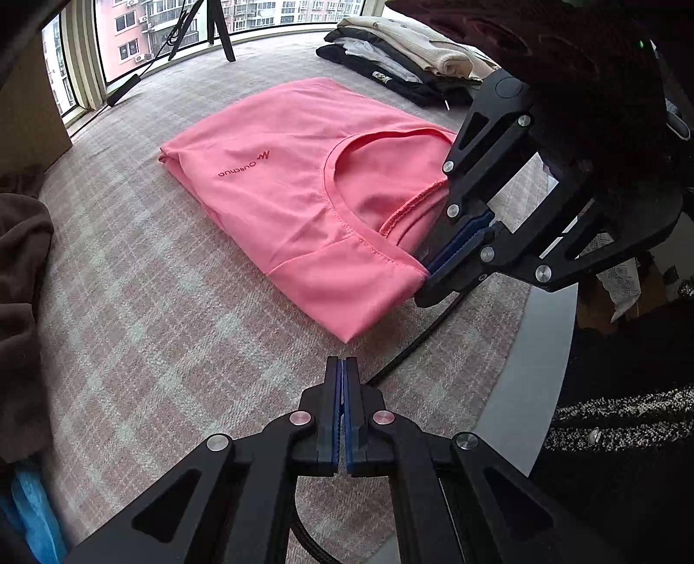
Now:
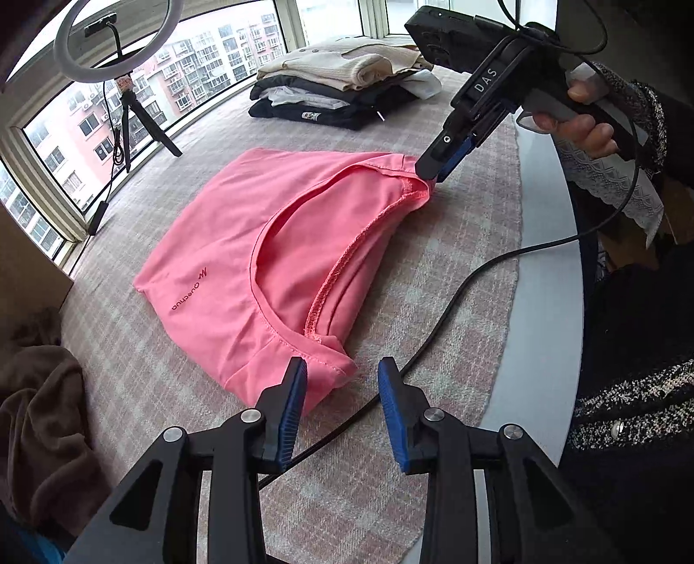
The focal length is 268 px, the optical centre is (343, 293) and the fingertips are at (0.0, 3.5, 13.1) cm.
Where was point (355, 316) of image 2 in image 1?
[415, 249]
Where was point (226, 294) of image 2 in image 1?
[290, 183]
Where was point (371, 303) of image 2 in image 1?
[424, 246]
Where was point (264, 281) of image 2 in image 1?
[337, 185]
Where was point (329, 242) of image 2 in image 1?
[403, 179]
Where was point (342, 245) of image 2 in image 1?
[417, 186]
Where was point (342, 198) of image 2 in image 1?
[419, 150]
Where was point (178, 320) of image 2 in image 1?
[225, 188]
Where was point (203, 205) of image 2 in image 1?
[271, 101]
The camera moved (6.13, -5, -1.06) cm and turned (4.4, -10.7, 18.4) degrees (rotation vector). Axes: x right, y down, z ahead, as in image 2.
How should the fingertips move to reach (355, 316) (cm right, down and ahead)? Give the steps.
Match in image 1: (415, 249)
Lens distortion: small
Without the rotation = (415, 249) rotated by (-4.4, 10.7, -18.4) degrees = (454, 238)
Parallax in x = 454 − 355 = 99 px
Pixels from centre = 454 − 343 = 111 px
Depth = (focal length × move right − pixels from centre × move ahead) / parallax = (268 × 6.13 − 111 × (-1.06)) / 99 = (1642.84 − (-117.66)) / 99 = 1760.5 / 99 = 17.8 cm
Right of the camera = (x − centre x) × depth / focal length = (355 − 343) × 17.8 / 268 = 0.8 cm
Down from the camera = (y − centre y) × depth / focal length = (316 − 293) × 17.8 / 268 = 1.5 cm
From the fingertips = (right, down, depth) − fingertips = (0.8, 1.5, 17.8) − (0.0, 3.5, 13.1) = (0.8, -2.0, 4.7) cm
Between the fingers? no
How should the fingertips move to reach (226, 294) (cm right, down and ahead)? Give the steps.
Match in image 1: (290, 183)
Lens distortion: small
Without the rotation = (290, 183) rotated by (-4.4, 10.7, -18.4) degrees = (314, 222)
Parallax in x = 314 − 226 = 88 px
Pixels from centre = 314 − 343 = -29 px
Depth = (focal length × move right − pixels from centre × move ahead) / parallax = (268 × 6.13 − (-29) × (-1.06)) / 88 = (1642.84 − 30.74) / 88 = 1612.1 / 88 = 18.3 cm
Right of the camera ≈ -8.6 cm
Down from the camera ≈ 0.0 cm
From the fingertips = (right, down, depth) − fingertips = (-8.6, 0.0, 18.3) − (0.0, 3.5, 13.1) = (-8.6, -3.5, 5.2) cm
Between the fingers? no
